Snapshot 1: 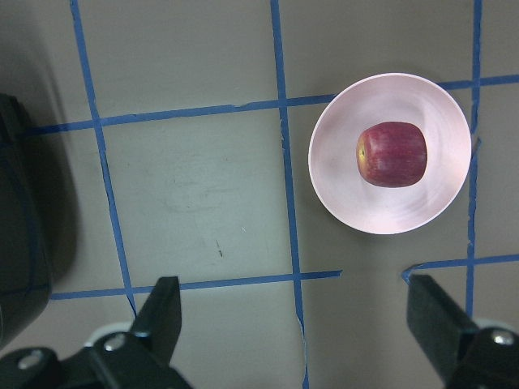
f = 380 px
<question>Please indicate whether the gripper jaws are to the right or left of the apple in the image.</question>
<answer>left</answer>
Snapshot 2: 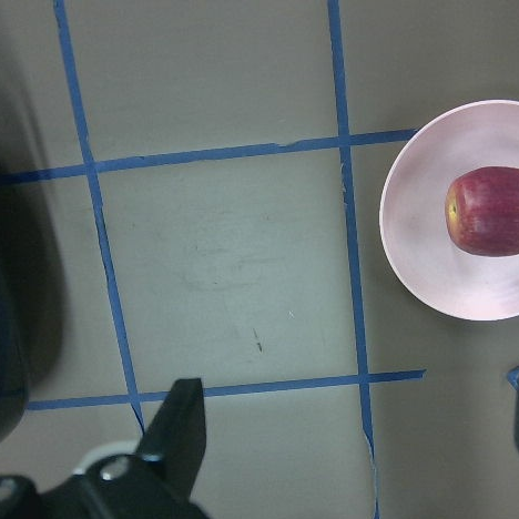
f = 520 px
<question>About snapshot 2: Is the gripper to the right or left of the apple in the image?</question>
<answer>left</answer>
